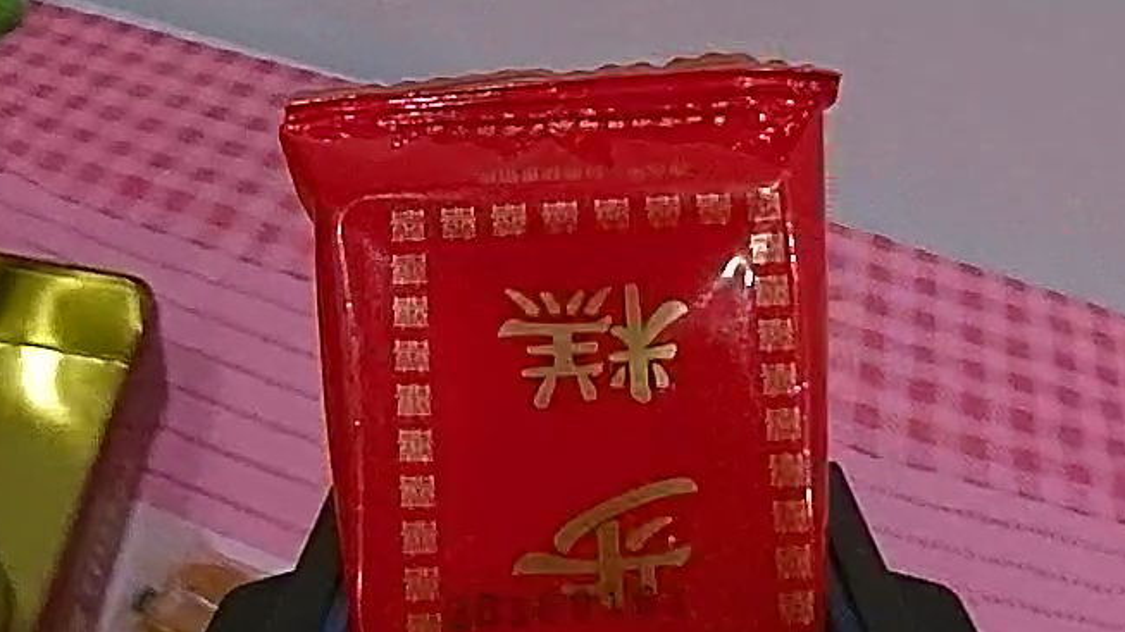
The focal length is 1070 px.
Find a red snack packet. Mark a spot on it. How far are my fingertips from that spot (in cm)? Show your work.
Where the fingertips would meet: at (602, 515), depth ≈ 12.9 cm
Red snack packet: at (571, 281), depth ≈ 10.2 cm
Forward = object depth − fingertip depth = 10.2 − 12.9 = -2.7 cm
Right of the fingertips ≈ -0.3 cm
Down from the fingertips ≈ -3.1 cm
Total distance = √(forward² + right² + down²) = √((-2.7)² + (-0.3)² + (-3.1)²) = 4.1 cm
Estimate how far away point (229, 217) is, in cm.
48.3
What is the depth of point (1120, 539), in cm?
40.6
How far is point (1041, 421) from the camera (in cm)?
46.0
